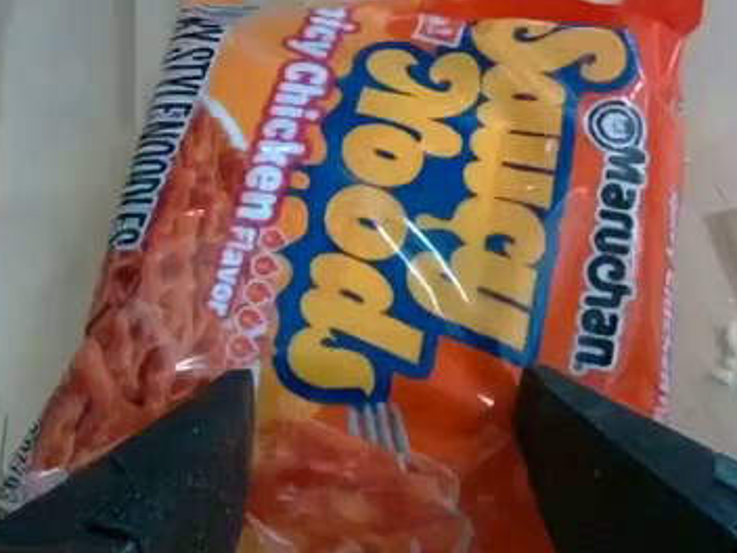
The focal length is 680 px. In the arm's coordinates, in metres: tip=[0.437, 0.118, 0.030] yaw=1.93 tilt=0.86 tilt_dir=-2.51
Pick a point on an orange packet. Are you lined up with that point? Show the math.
Orange packet: pixel (386, 315)
Where the gripper would land if lowered straight down: (406, 408)
Error right in the picture ≈ -0.003 m
Error up in the picture ≈ 0.015 m
Picture right, in the arm's axes = (cos(yaw), sin(yaw)) = (cos(1.93), sin(1.93)) = (-0.352, 0.936)
Picture up, in the arm's axes = (-sin(yaw), cos(yaw)) = (-0.936, -0.352)
Move = error right × picture right + error up × picture up = -0.003 × (-0.352, 0.936) + 0.015 × (-0.936, -0.352) = (-0.013, -0.008) m
Target = tip + move = (0.437, 0.118) + (-0.013, -0.008) = (0.424, 0.110) m
Length of the move = √((-0.013)² + (-0.008)²) = 0.015 m
Lined up (within 0.02 m)? 0.015 < 0.02, so yes
